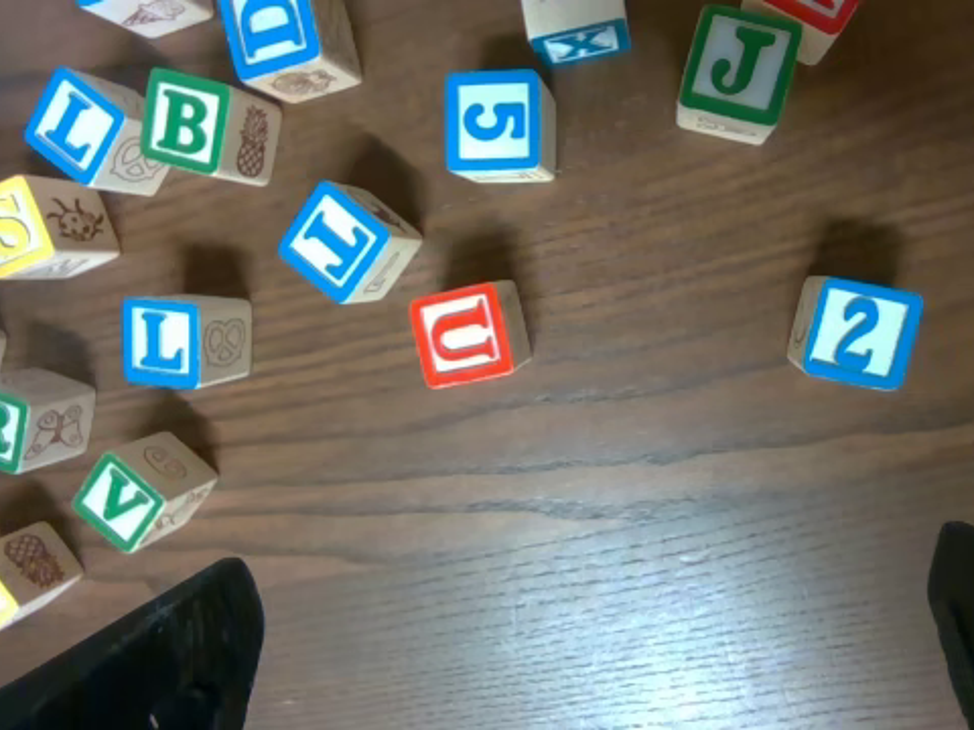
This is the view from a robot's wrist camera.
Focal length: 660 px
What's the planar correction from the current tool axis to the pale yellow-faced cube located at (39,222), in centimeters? 19.0 to the left and 2.1 up
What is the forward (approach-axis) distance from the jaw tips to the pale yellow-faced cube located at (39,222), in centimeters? 15.6
